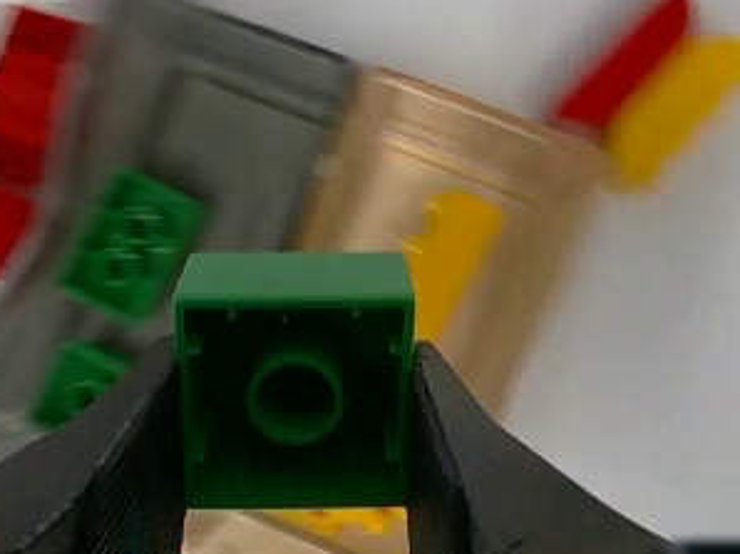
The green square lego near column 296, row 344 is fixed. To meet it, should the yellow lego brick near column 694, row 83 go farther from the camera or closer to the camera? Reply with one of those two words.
closer
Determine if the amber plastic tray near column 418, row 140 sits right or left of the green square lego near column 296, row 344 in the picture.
right
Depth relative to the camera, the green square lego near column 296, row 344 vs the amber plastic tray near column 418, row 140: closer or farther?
closer
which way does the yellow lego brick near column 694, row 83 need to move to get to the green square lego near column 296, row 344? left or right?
left
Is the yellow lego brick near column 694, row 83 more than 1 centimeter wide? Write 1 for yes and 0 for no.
1
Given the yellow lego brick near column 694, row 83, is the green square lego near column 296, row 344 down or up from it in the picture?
down
